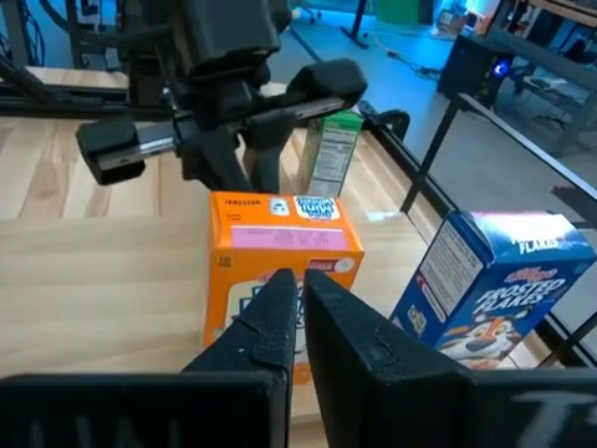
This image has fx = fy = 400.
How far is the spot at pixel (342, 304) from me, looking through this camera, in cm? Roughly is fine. 9 cm
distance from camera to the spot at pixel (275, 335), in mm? 71 mm
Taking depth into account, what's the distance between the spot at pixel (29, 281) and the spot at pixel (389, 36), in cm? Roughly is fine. 509 cm
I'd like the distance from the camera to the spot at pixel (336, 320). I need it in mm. 78 mm
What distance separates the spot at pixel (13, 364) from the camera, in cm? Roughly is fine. 24 cm
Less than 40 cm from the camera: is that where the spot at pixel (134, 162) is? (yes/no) yes
